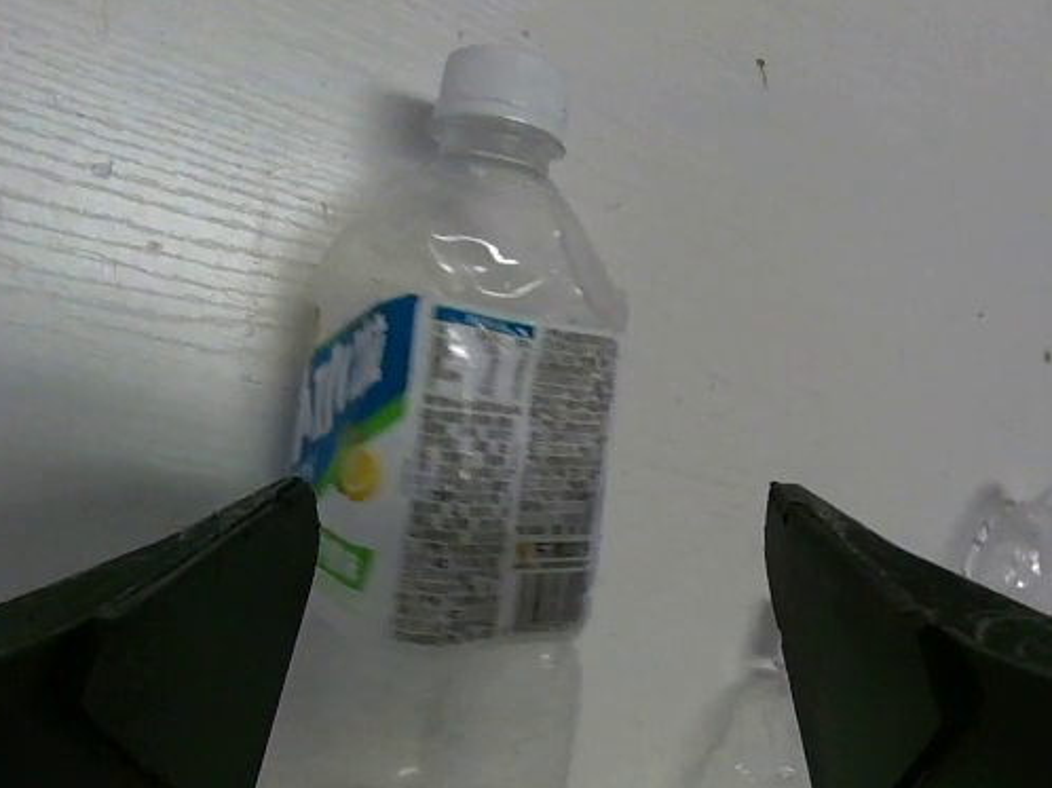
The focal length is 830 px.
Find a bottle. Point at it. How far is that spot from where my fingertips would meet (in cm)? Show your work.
Where the fingertips would meet: at (537, 500), depth: about 14.9 cm
Bottle: at (459, 387), depth: about 16.4 cm
Ahead = object depth - fingertip depth = 16.4 - 14.9 = 1.5 cm
Right of the fingertips: about -1.6 cm
Down from the fingertips: about -2.1 cm
Total distance = sqrt(ahead^2 + right^2 + down^2) = sqrt(1.5^2 + (-1.6)^2 + (-2.1)^2) = 3.0 cm
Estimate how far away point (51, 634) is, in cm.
7.6
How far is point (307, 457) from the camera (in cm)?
17.7
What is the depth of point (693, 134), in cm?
26.4
